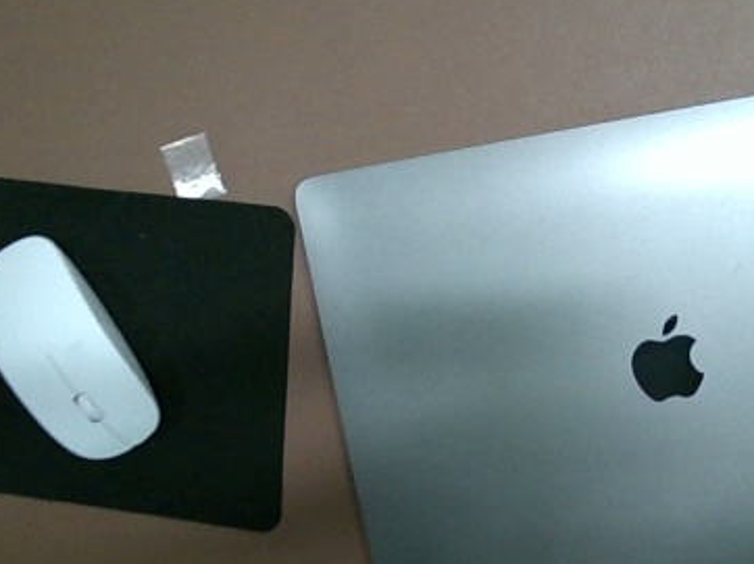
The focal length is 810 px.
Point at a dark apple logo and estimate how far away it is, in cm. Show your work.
Location: (667, 361)
Endpoints: (647, 340), (695, 392)
Apparent span = √((695 - 647)² + (392 - 340)²) = 71 px
Physical span ≈ 3.2 cm
Distance from the camera = focal length × physical span / apparent span = 810 × 3.2 / 71 = 36.5 cm
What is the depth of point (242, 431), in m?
0.396
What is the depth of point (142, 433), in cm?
38.9
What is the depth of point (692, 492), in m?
0.372
